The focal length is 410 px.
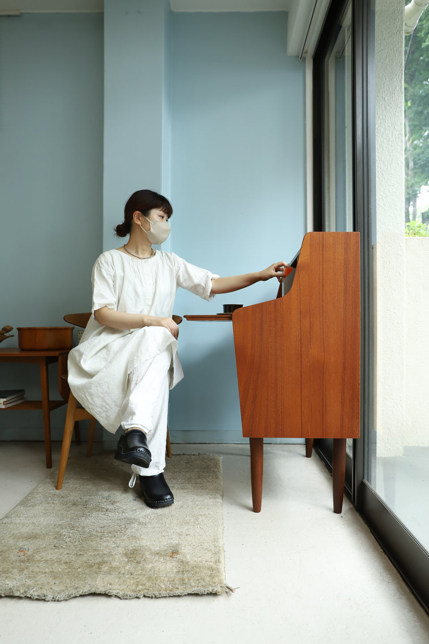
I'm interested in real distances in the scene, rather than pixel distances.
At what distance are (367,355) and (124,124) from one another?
171 cm

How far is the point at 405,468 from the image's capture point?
3.60 ft

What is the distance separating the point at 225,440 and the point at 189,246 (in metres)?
1.13

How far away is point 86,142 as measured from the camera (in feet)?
7.81

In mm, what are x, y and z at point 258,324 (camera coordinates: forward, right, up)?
(1368, 146, -10)

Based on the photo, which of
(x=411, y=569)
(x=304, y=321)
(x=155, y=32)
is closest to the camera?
(x=411, y=569)

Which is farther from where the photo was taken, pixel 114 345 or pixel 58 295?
pixel 58 295

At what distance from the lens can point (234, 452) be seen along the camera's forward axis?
7.08ft

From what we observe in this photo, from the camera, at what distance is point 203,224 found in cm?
235

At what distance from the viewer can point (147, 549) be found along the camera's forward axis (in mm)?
1150

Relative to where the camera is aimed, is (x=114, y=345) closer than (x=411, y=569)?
No

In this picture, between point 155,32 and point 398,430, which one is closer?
point 398,430

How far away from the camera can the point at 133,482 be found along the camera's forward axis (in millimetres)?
1573

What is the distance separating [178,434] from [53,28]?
2.46 metres

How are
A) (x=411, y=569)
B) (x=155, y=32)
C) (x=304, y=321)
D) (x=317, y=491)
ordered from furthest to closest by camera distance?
(x=155, y=32), (x=317, y=491), (x=304, y=321), (x=411, y=569)

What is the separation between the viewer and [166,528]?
4.21ft

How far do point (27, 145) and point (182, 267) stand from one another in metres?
1.30

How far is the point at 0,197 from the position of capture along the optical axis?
2.40 metres

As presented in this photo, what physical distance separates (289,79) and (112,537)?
7.98 ft

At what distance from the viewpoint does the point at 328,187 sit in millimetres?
2146

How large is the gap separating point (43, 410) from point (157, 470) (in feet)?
2.46

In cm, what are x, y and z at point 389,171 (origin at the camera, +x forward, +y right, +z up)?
(122, 52, 45)

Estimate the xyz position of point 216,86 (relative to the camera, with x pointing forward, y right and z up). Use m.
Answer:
(2.35, 0.01, 1.35)
